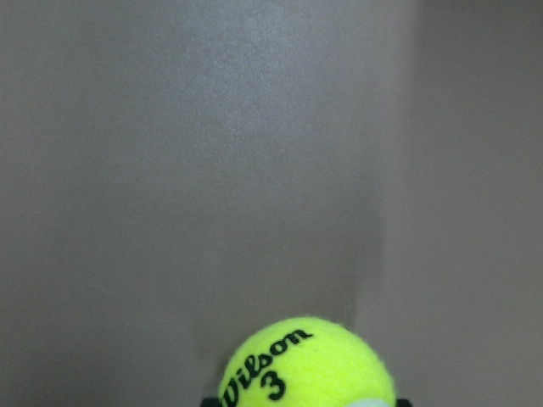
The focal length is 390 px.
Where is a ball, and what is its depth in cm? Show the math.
Pixel: (304, 360)
Edges: (229, 362), (381, 362)
Size in pixels = 381 - 229 = 152 px
True size: about 5.9 cm
Depth = focal length * true size / size in pixels = 390 * 5.9 / 152 = 15.1 cm
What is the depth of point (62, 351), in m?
0.168
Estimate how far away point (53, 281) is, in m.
0.169
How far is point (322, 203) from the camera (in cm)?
19.7
